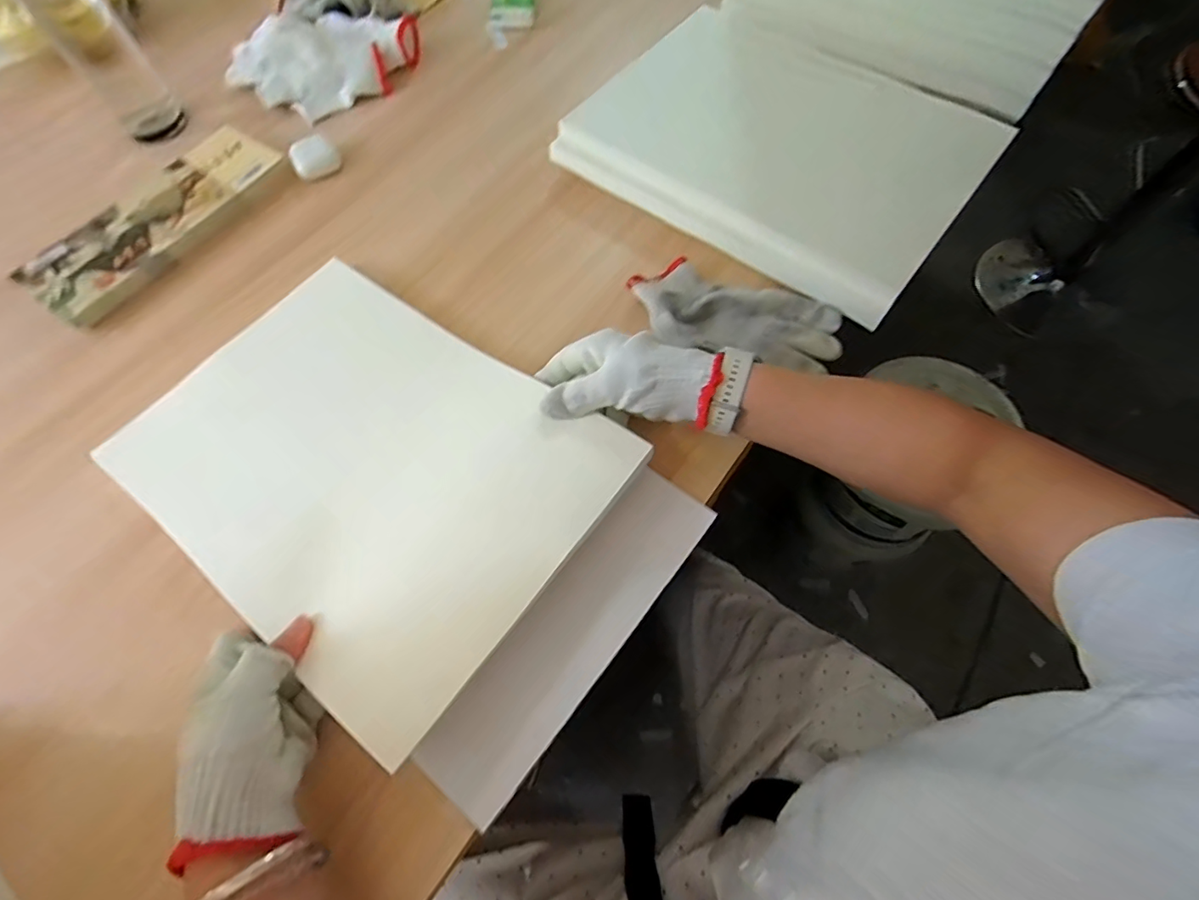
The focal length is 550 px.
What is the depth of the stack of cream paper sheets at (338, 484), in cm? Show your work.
Edge pixels: (225, 343), (511, 628)
Real size ≈ 31.9 cm
Size in the image = √((511 - 225)² + (628 - 343)²) = 404 px
Distance from the camera = focal length · real size / size in the image = 550 · 31.9 / 404 = 43.4 cm
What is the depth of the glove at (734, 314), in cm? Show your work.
Edge pixels: (627, 285), (841, 353)
Real size ≈ 20.6 cm
Size in the image = √((841 - 627)² + (353 - 285)²) = 225 px
Distance from the camera = focal length · real size / size in the image = 550 · 20.6 / 225 = 50.4 cm
